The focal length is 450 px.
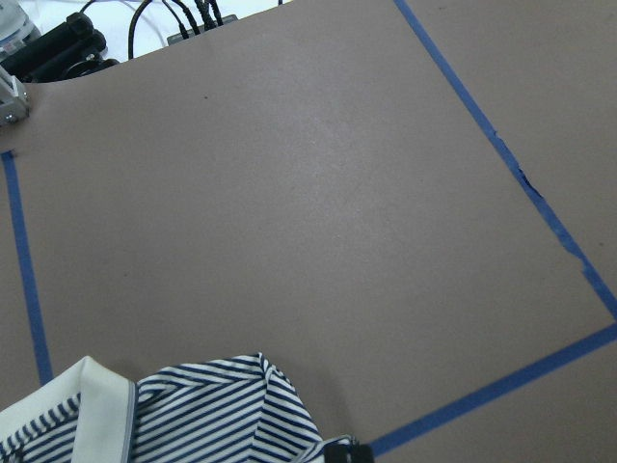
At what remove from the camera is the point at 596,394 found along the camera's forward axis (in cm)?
29.8

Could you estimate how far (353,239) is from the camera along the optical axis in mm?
353

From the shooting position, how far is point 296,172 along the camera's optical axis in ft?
1.248

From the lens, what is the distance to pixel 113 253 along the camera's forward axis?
1.186ft

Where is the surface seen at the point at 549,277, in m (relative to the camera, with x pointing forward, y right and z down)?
(0.332, 0.178, 0.035)

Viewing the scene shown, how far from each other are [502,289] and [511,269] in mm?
18

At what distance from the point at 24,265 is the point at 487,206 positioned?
377mm

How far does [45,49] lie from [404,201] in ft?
1.457

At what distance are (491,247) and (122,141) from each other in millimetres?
328

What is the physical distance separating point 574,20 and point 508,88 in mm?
108

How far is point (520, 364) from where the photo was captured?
1.013ft

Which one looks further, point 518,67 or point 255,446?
point 518,67

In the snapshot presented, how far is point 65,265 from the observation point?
35.9cm

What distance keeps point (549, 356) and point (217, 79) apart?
0.362 metres

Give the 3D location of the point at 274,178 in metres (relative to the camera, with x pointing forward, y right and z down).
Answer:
(0.379, -0.030, -0.044)

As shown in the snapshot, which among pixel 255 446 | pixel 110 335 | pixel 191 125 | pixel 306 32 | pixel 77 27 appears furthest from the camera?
pixel 77 27

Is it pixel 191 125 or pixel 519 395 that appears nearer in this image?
pixel 519 395

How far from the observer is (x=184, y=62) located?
17.14 inches

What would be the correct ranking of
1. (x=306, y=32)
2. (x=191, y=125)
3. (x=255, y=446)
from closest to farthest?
(x=255, y=446) < (x=191, y=125) < (x=306, y=32)

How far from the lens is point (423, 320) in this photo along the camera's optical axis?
1.066 ft

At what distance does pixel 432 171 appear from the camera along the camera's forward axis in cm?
37.3

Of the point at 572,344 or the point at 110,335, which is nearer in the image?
the point at 572,344

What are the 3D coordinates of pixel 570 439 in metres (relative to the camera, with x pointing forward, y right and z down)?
(0.289, 0.170, 0.136)
